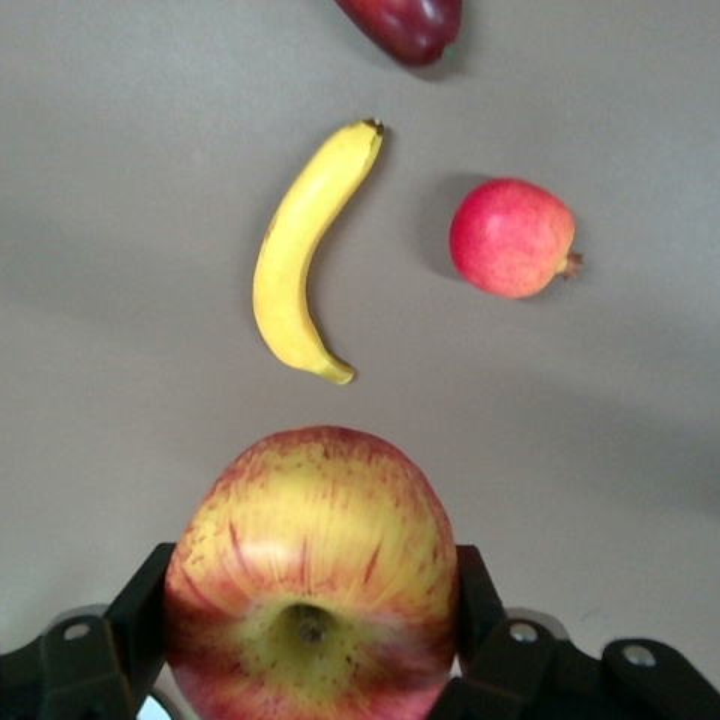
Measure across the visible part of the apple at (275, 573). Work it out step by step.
Real span ~ 6.5 cm
Edges: (167, 573), (456, 573)
Apparent span = 456 - 167 = 289 px
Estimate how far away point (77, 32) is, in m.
0.416
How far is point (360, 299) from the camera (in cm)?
44.8
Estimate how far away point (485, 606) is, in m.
0.123
